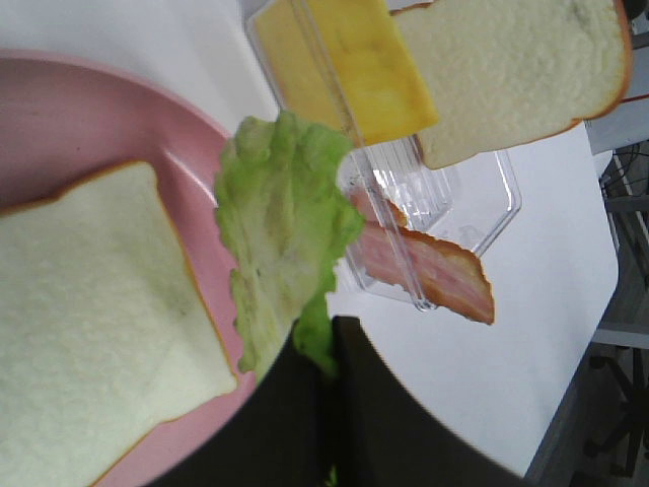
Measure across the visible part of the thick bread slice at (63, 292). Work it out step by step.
Actual size ≈ 9.6 cm
Edge pixels: (29, 205), (125, 452)
Size in the image = √((125 - 29)² + (452 - 205)²) = 265 px
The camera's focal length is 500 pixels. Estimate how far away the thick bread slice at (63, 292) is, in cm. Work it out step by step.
Depth = focal length × actual size / size in the image = 500 × 9.6 / 265 = 18.1 cm
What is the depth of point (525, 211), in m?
0.473
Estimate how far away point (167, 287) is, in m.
0.199
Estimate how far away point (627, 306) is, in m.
2.732
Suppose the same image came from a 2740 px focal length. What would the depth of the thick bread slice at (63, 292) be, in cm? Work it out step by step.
Depth = focal length × actual size / size in the image = 2740 × 9.6 / 265 = 99.3 cm
